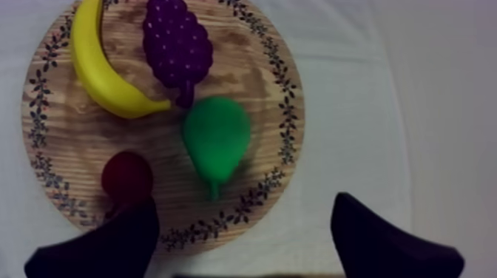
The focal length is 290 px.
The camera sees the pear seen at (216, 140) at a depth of 24.2 cm.
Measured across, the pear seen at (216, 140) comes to 6.0 cm.
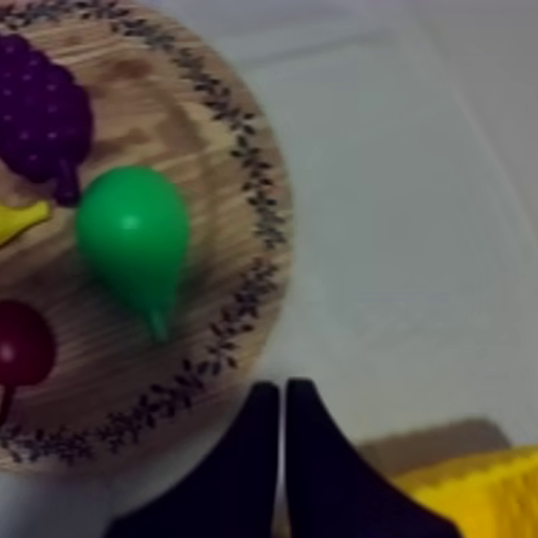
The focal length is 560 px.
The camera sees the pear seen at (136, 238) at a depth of 26.5 cm.
